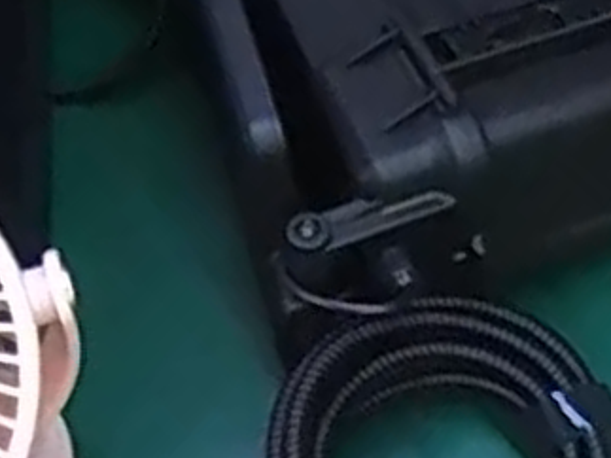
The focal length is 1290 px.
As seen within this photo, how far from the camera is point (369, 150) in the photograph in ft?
1.248

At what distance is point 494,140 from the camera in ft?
1.259

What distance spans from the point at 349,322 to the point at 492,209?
0.057m

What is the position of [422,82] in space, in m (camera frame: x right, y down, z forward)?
(0.035, -0.044, 0.383)

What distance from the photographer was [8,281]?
1.162ft

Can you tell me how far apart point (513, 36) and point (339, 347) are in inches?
4.32

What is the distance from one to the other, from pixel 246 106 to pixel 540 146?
0.091 metres

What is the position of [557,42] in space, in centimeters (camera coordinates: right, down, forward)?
(7.7, -5.7, 39.1)

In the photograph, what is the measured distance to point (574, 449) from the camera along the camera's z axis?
393 mm

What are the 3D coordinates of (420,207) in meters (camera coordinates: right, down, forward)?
(0.035, -0.006, 0.384)

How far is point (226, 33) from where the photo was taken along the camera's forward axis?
0.386 m

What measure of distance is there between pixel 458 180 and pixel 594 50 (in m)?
0.061

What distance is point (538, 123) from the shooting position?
388 mm

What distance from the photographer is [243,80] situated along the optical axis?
0.376 meters

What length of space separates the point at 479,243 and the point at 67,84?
209 millimetres

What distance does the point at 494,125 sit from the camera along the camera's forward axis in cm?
38.4

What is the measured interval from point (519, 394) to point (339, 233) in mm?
81

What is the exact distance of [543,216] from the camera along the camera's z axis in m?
0.420
